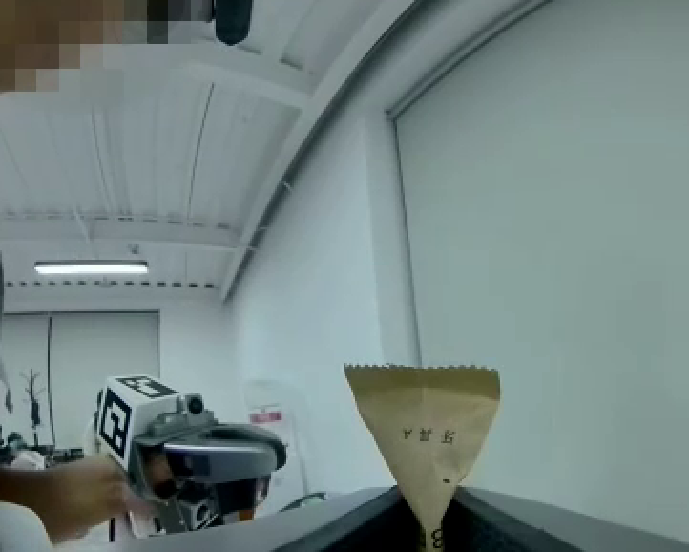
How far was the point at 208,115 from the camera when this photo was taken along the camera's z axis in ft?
5.544

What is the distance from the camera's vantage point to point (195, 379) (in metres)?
3.638

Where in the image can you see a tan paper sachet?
(424, 426)

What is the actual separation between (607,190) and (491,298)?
17.35 inches

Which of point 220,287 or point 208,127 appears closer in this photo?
point 208,127

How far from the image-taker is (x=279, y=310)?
202.5 centimetres

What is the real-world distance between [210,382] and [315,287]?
303.7 centimetres

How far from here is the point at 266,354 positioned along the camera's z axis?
2.286m

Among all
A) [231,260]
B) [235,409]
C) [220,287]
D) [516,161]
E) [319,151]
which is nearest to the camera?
[516,161]

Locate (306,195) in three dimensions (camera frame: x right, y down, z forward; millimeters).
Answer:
(-234, -478, 1795)

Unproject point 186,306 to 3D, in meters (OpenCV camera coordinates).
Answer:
(-2.191, 0.346, 3.961)

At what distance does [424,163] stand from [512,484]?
120.4 centimetres

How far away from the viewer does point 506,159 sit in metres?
0.801

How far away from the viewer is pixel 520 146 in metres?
0.766

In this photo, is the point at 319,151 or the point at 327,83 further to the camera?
the point at 319,151

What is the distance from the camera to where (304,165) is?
1.926 m

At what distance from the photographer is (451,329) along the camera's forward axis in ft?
2.923

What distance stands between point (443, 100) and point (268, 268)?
1.747 metres
